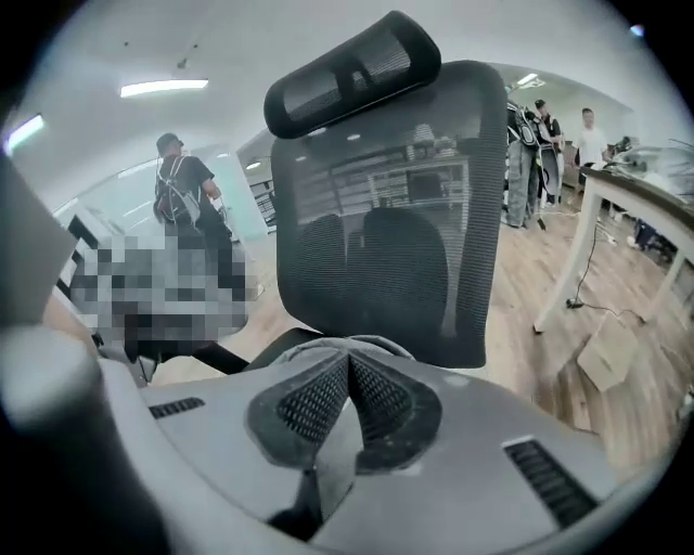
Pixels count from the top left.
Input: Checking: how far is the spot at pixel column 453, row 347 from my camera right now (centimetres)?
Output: Roughly 23 centimetres from the viewpoint.
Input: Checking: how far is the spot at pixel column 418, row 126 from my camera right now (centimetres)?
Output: Roughly 18 centimetres from the viewpoint.
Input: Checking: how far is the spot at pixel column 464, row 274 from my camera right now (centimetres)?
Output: Roughly 20 centimetres from the viewpoint.
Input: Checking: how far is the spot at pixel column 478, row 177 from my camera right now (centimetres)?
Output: Roughly 16 centimetres from the viewpoint.
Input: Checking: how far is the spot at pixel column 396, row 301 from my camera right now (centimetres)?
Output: Roughly 27 centimetres from the viewpoint.
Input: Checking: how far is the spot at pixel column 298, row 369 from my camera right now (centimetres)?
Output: Roughly 8 centimetres from the viewpoint.
